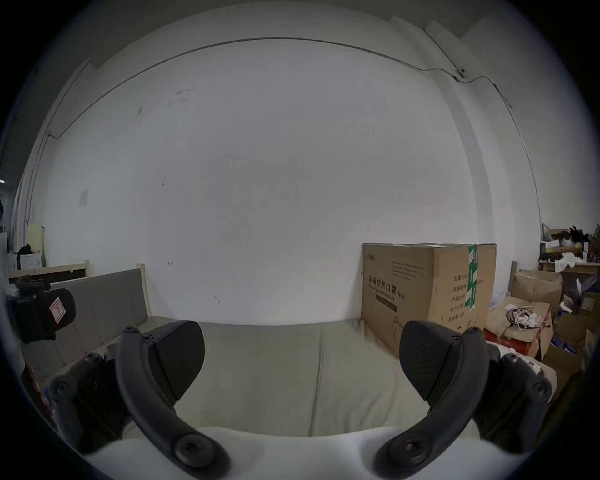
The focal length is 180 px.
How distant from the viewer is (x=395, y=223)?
42.40 inches

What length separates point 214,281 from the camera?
3.247 ft

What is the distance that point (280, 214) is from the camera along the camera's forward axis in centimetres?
102.8

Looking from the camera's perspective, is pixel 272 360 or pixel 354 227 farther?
pixel 354 227

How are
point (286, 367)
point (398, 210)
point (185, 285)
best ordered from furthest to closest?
1. point (398, 210)
2. point (185, 285)
3. point (286, 367)

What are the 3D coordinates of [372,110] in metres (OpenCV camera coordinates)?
(0.561, -1.011, 1.066)

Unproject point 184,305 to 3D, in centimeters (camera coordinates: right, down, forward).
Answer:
(-76.7, 43.2, 96.7)

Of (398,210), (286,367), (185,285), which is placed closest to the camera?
(286,367)

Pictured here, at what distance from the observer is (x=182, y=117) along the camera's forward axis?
0.96 m

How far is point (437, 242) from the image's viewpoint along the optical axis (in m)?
1.10

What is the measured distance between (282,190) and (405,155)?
3.153 feet

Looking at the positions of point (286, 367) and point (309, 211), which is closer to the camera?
point (286, 367)

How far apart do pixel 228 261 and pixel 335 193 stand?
0.76m

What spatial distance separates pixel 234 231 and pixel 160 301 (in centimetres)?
76.3

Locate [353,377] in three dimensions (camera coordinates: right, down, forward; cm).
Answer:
(19.9, 51.3, 51.5)

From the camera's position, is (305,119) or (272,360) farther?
(305,119)

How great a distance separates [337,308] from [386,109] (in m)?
1.56

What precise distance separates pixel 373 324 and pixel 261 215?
904 mm

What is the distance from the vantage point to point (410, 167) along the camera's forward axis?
109.1 cm

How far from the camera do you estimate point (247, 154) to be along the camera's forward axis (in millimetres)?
1008

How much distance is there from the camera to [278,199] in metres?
1.03

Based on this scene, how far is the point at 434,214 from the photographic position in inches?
43.39

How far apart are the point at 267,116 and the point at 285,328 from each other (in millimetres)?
1380
